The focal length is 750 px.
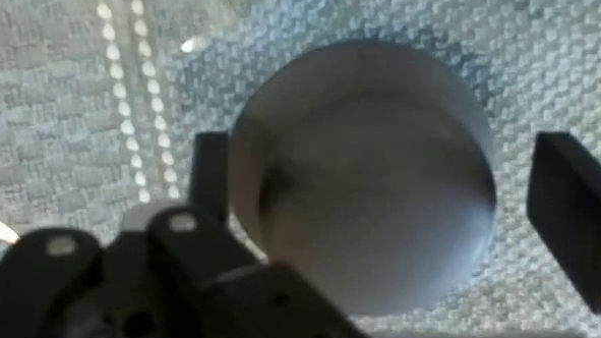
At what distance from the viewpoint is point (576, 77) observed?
8.06 inches

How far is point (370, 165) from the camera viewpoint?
0.517ft

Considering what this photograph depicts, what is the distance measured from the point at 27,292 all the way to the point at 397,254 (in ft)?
0.275

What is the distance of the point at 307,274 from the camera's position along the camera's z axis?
0.165 m

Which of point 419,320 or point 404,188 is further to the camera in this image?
point 419,320

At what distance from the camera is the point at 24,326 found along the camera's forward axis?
96 mm

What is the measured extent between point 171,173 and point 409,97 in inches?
2.96

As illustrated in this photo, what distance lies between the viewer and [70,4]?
0.602 ft

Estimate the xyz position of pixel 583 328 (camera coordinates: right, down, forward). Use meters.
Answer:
(0.085, 0.048, 0.239)

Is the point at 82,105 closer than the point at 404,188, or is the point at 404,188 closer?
the point at 404,188

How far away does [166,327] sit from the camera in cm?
11.9

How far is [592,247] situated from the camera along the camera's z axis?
0.144 metres

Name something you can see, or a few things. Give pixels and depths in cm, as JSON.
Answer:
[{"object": "dark knob", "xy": [376, 192], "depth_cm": 15.8}]

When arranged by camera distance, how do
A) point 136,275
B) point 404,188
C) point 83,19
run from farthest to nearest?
1. point 83,19
2. point 404,188
3. point 136,275

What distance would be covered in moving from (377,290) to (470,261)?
21 millimetres

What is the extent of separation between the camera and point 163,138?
201mm

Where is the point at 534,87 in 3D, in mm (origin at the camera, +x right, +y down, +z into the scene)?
(63, -22, 205)

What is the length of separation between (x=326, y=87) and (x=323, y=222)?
3.0cm
